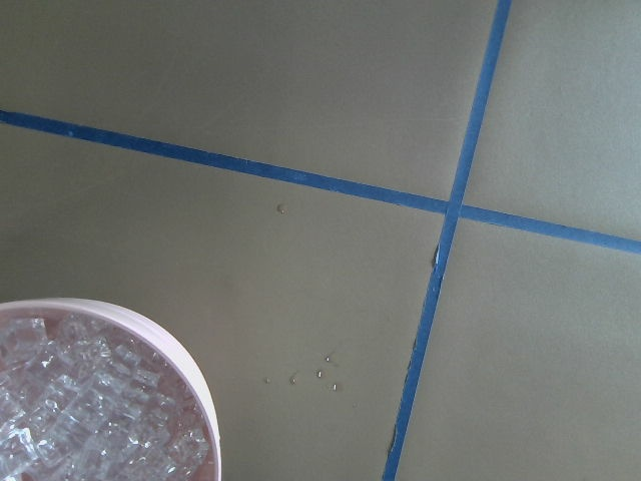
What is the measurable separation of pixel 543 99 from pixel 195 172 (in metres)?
0.27

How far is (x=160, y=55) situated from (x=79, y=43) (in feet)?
0.19

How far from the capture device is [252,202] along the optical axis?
35.0cm

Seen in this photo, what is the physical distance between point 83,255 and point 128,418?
12.4 cm

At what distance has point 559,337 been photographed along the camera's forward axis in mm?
377

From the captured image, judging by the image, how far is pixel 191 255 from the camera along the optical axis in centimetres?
35.2

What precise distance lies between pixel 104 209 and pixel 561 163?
0.35 meters

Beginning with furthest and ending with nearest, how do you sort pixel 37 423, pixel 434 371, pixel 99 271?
pixel 434 371, pixel 99 271, pixel 37 423

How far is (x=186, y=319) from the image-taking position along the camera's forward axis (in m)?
0.36

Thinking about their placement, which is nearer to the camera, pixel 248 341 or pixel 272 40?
pixel 272 40

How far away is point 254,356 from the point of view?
0.36m

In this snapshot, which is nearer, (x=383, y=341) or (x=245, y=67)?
(x=245, y=67)

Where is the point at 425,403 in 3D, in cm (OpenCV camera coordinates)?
(8.4, 13.4, 37.7)

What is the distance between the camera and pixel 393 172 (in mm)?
353

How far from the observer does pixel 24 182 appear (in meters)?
0.34

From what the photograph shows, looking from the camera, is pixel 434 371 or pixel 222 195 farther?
pixel 434 371

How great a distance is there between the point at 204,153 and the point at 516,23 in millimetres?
251

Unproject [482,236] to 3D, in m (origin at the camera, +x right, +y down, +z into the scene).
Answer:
(0.126, -0.002, 0.363)

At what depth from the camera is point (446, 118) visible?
350mm

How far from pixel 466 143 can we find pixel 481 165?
0.82 inches

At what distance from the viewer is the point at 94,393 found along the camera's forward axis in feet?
1.03

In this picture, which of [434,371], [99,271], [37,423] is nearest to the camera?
[37,423]

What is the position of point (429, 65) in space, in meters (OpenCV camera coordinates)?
(0.080, -0.129, 0.344)
